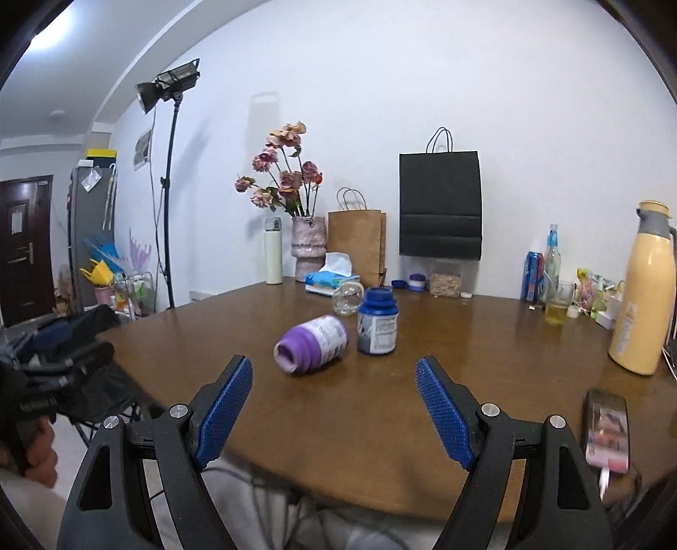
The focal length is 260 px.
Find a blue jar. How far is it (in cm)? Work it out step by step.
Pixel: (377, 314)
Edges: (377, 354), (378, 287)
Span in pixels = √((378 - 377)² + (354 - 287)²) = 67 px
Actual span ≈ 10.4 cm
Distance from the camera = focal length × actual span / span in pixels = 260 × 10.4 / 67 = 40.4 cm
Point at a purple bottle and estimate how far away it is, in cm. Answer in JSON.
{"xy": [311, 344], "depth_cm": 32.1}
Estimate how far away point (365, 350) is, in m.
0.393
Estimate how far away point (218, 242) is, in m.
1.250
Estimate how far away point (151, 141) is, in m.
1.441
